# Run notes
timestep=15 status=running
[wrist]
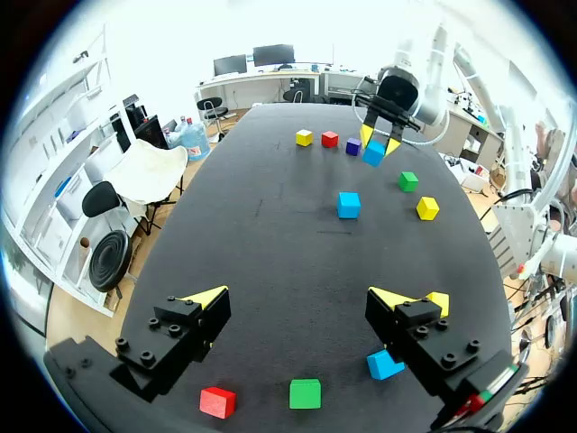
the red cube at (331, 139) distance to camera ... 42.9 cm
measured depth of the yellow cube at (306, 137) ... 43.6 cm
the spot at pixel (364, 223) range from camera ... 29.5 cm
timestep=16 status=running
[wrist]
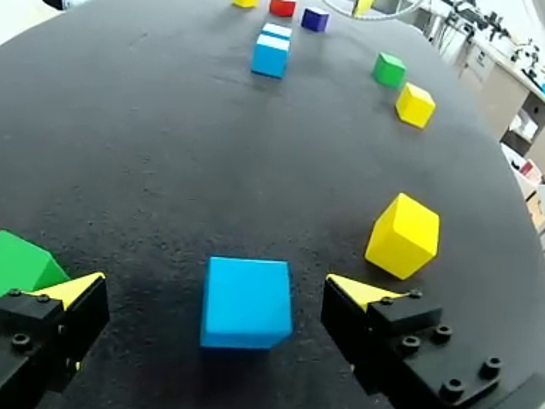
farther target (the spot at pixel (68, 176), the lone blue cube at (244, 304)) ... The spot at pixel (68, 176)
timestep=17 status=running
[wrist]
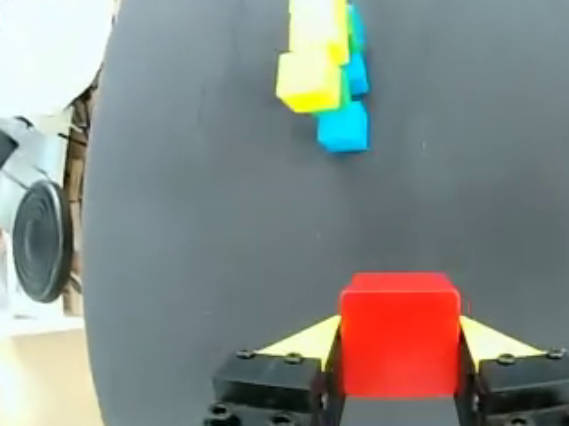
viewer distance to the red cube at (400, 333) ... 9.1 cm
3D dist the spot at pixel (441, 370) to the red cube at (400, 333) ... 1.6 cm
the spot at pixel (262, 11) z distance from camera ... 35.3 cm
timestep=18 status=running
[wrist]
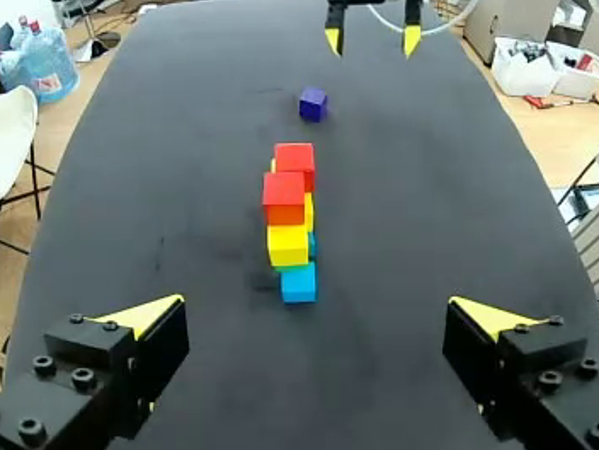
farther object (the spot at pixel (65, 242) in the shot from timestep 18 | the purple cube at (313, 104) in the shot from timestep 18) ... The purple cube at (313, 104) in the shot from timestep 18
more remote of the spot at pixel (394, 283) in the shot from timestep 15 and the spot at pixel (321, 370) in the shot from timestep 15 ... The spot at pixel (394, 283) in the shot from timestep 15
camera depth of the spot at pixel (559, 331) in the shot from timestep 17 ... 21.7 cm
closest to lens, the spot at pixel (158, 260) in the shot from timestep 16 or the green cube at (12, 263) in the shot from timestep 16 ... The green cube at (12, 263) in the shot from timestep 16
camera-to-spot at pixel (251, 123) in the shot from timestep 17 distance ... 33.8 cm
